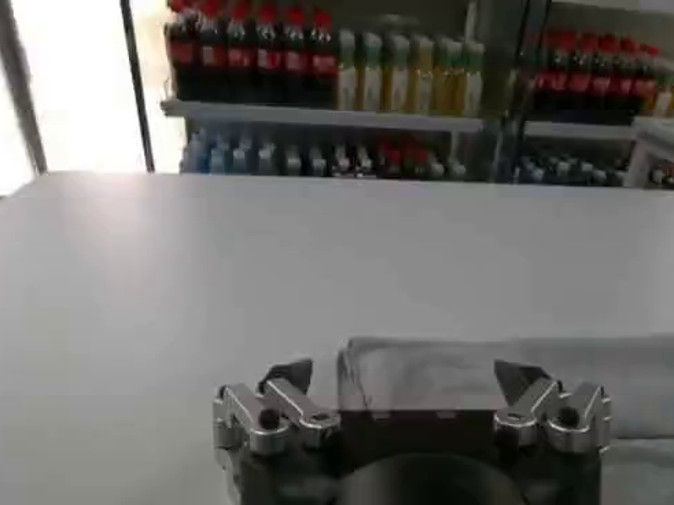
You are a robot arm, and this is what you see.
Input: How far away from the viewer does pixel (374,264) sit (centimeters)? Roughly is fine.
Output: 40 centimeters.
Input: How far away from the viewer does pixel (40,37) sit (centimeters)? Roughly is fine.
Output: 174 centimeters.
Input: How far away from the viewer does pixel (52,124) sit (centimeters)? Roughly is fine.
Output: 188 centimeters.
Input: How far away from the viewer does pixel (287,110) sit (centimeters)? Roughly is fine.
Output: 123 centimeters.
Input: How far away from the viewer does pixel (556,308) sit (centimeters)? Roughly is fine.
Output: 35 centimeters.
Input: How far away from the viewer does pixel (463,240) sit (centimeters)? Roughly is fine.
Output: 44 centimeters.
